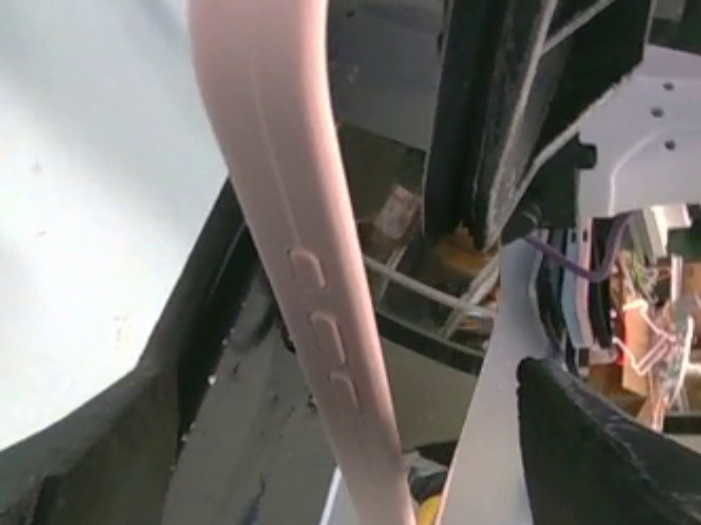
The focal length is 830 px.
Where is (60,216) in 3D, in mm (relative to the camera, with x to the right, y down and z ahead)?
(-110, -18, 313)

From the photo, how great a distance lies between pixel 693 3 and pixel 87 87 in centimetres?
22.9

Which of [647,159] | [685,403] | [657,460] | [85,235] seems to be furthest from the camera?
[685,403]

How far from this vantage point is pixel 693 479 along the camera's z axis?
0.09 metres

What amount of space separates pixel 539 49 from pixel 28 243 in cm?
22.0

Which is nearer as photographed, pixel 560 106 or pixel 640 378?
pixel 560 106

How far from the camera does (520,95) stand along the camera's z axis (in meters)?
0.14

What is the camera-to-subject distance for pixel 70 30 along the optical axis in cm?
32.7

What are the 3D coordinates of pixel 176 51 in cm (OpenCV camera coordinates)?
(-8.1, -9.8, 38.3)

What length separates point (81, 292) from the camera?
320 mm

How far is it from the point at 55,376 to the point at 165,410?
18.4 cm

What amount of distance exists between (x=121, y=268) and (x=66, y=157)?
0.166ft

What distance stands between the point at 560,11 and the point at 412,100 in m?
0.04

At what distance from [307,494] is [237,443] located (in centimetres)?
6.8

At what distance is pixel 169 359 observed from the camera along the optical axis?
0.37 m

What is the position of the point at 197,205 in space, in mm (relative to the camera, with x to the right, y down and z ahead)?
(-72, -27, 388)

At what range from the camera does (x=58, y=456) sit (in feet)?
0.32

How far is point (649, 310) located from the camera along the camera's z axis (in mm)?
4042

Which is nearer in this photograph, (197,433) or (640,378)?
(197,433)

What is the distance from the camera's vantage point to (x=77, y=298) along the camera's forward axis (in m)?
0.32

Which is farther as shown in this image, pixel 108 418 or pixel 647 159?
pixel 647 159

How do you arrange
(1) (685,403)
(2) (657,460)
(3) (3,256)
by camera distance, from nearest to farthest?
(2) (657,460)
(3) (3,256)
(1) (685,403)

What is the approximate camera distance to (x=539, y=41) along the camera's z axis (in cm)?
13.8
